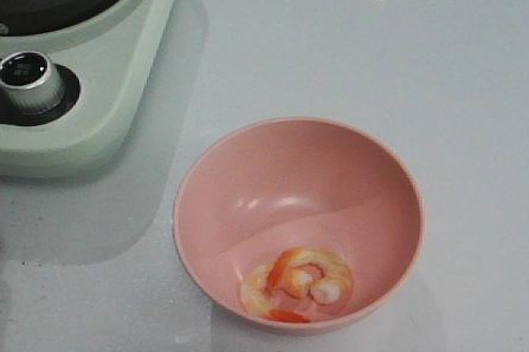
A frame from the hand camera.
The shrimp near (289, 276): how long?
Answer: about 48 millimeters
Compute the norm of the vector from the pink bowl near (284, 183) to the shrimp near (289, 276).
Answer: about 63 millimeters
At what distance from the camera does the pink bowl appear?
Answer: about 361 millimeters
the depth at the shrimp near (289, 276)?
Answer: about 332 millimeters
